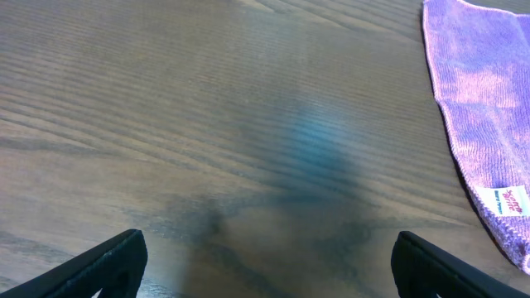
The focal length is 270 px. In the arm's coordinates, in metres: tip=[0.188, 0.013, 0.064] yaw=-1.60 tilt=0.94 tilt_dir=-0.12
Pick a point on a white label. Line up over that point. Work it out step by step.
White label: at (507, 201)
Where the gripper would land: (248, 262)
Error right in the image ≈ 0.192 m
Error up in the image ≈ 0.045 m
Image right, in the arm's axes = (cos(yaw), sin(yaw)) = (cos(-1.60), sin(-1.60)) = (-0.029, -1.000)
Image up, in the arm's axes = (-sin(yaw), cos(yaw)) = (1.000, -0.029)
Move = error right · image right + error up · image up = 0.192 · (-0.029, -1.000) + 0.045 · (1.000, -0.029) = (0.039, -0.193) m
New position = tip + move = (0.188, 0.013) + (0.039, -0.193) = (0.227, -0.180) m
Length of the move = √(0.039² + (-0.193)²) = 0.197 m
Lined up to begin with (within 0.02 m)? 0.197 ≥ 0.02, so no
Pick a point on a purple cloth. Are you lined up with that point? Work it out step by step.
Purple cloth: at (477, 36)
Where the gripper would land: (248, 262)
Error right in the image ≈ 0.241 m
Error up in the image ≈ 0.232 m
Image right, in the arm's axes = (cos(yaw), sin(yaw)) = (cos(-1.60), sin(-1.60)) = (-0.029, -1.000)
Image up, in the arm's axes = (-sin(yaw), cos(yaw)) = (1.000, -0.029)
Move = error right · image right + error up · image up = 0.241 · (-0.029, -1.000) + 0.232 · (1.000, -0.029) = (0.225, -0.248) m
New position = tip + move = (0.188, 0.013) + (0.225, -0.248) = (0.413, -0.235) m
Length of the move = √(0.225² + (-0.248)²) = 0.335 m
Lined up (within 0.02 m)? 0.335 ≥ 0.02, so no
